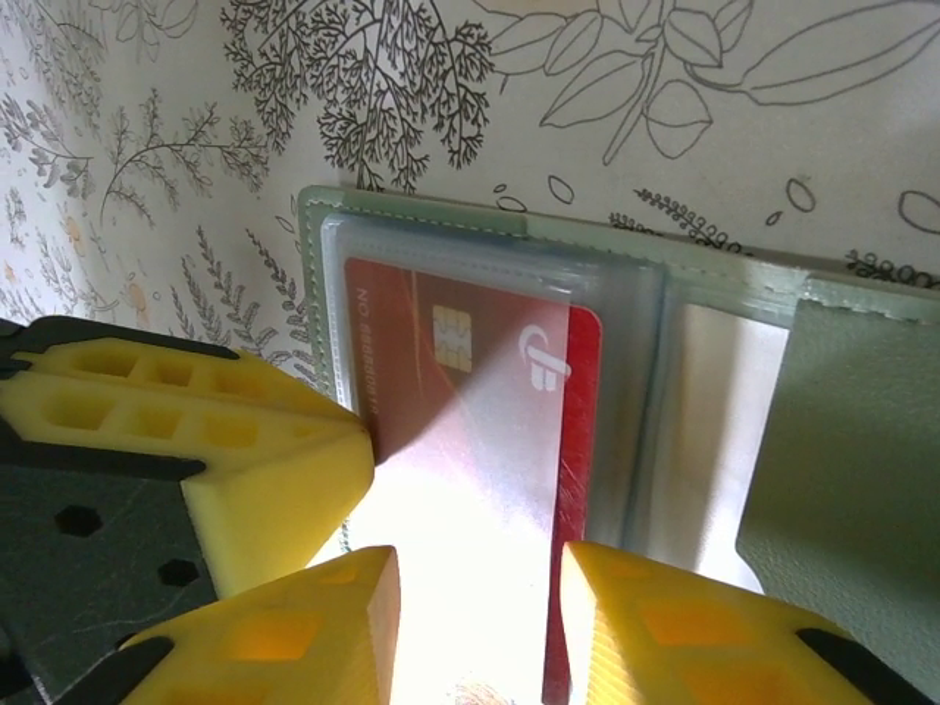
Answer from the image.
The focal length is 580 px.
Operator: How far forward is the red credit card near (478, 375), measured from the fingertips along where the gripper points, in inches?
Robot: About 0.7 in.
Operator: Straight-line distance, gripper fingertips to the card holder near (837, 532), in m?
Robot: About 0.052 m.
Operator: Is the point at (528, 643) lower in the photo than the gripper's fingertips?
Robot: Yes.
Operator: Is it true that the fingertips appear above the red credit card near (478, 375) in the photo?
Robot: No.
